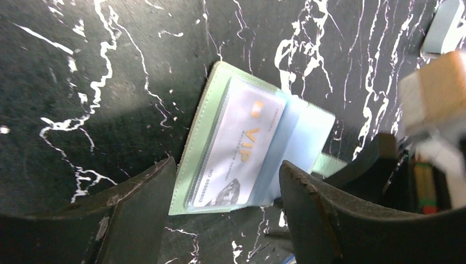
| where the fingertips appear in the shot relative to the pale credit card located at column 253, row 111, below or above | below |
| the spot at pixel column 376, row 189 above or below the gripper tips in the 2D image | below |
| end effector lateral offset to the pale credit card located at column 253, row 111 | 0.019 m to the right |
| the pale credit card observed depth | 0.168 m |
